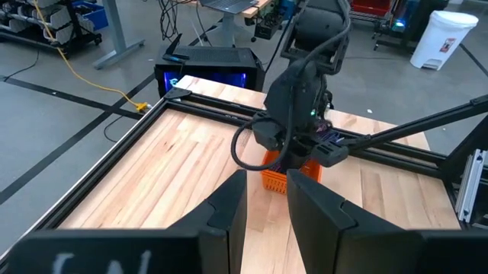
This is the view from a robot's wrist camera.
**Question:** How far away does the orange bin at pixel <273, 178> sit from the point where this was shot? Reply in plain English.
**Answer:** Maybe 47.8 centimetres.

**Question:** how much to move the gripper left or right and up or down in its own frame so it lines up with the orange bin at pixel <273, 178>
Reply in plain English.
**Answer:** The gripper should go 4.1 centimetres to the right and 17.9 centimetres down.

